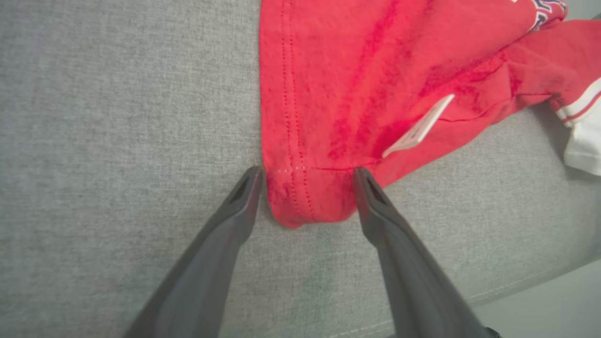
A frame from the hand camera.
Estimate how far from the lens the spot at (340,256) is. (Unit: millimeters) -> 118 mm
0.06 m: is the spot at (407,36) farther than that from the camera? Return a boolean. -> true
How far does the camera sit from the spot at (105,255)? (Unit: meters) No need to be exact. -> 0.09 m
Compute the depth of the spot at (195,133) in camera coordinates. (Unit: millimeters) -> 105 mm
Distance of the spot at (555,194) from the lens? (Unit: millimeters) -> 188 mm
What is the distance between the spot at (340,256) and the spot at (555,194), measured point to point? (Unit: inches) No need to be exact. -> 8 in
